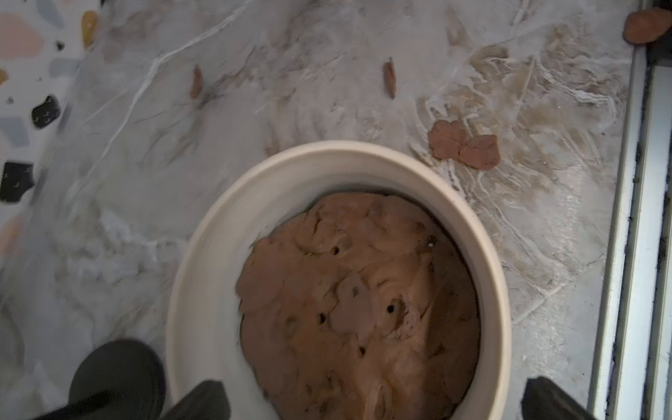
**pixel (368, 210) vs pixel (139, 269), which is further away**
Pixel (139, 269), by depth.

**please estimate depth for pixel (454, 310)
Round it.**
I'd say 21 cm.

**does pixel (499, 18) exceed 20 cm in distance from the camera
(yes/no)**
yes

